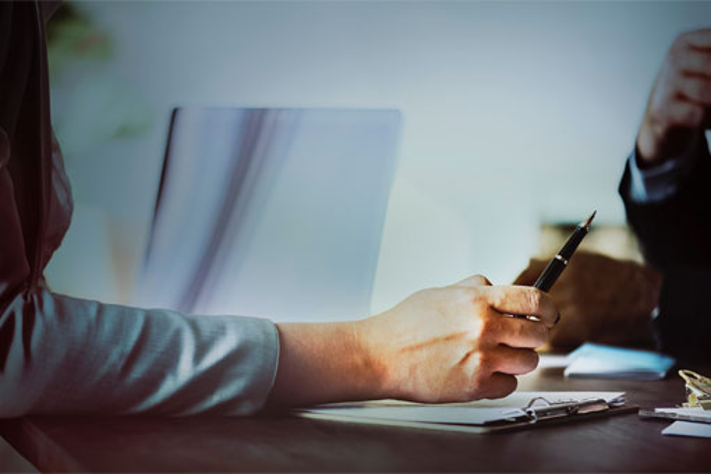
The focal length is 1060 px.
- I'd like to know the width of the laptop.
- 0.307 m
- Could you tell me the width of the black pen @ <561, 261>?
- 0.011 m
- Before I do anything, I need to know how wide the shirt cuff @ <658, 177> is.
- 0.085 m
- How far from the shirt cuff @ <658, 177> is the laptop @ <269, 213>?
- 0.474 m
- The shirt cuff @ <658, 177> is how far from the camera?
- 1.289 m
